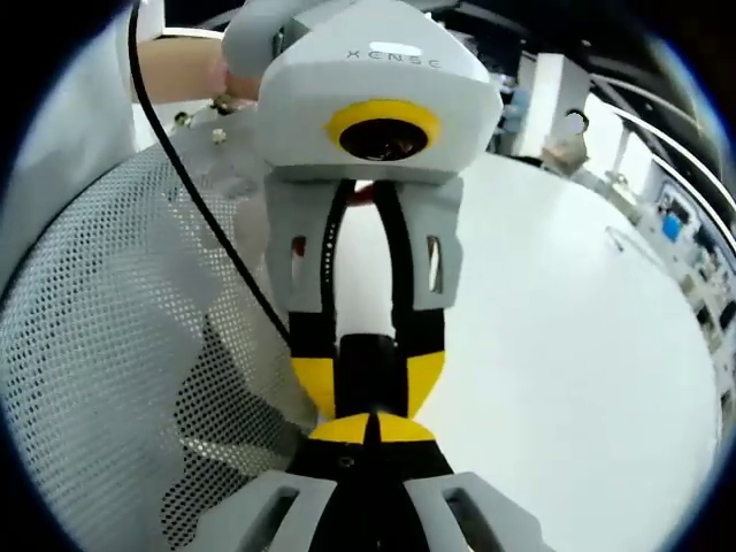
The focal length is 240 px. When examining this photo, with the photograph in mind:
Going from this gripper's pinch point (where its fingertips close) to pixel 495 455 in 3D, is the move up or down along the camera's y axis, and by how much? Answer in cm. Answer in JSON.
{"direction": "down", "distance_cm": 4.8}

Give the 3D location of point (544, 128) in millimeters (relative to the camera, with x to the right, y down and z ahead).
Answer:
(2420, -2322, 2081)

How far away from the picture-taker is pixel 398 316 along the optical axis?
4.51 inches

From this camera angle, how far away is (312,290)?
0.343ft

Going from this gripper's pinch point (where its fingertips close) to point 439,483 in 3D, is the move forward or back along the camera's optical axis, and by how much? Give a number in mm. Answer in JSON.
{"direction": "back", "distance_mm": 80}

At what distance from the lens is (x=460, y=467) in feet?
0.374

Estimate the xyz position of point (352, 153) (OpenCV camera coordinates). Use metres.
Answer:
(-0.005, -0.041, 0.061)

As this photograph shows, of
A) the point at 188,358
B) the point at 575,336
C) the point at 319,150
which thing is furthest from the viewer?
the point at 575,336

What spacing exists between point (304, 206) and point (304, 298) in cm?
4.0

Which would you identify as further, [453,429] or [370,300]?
[370,300]

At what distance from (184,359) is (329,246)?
0.127 metres

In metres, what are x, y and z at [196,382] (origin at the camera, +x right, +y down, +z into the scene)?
(-0.117, 0.059, 0.127)

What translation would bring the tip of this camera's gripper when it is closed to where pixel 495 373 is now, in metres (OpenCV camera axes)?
(0.082, 0.002, 0.030)

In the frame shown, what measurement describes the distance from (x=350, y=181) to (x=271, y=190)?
3.4 centimetres

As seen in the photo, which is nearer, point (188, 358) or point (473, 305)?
point (188, 358)

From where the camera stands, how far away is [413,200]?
0.313 feet

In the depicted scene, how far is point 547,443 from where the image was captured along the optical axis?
0.381 ft

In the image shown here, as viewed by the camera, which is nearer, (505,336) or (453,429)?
(453,429)

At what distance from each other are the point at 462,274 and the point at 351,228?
0.429 feet

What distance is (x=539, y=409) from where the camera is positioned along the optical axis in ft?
0.442

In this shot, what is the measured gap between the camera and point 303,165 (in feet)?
0.243

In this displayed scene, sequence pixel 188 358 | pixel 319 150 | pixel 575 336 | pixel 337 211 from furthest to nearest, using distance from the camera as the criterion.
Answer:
pixel 575 336
pixel 188 358
pixel 337 211
pixel 319 150

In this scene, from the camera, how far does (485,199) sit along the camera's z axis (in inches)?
13.99

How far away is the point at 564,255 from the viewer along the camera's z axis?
26.9 centimetres

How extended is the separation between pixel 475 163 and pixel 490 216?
11.83 inches

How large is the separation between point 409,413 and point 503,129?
260.8cm

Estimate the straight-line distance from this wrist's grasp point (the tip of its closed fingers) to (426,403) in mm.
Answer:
33
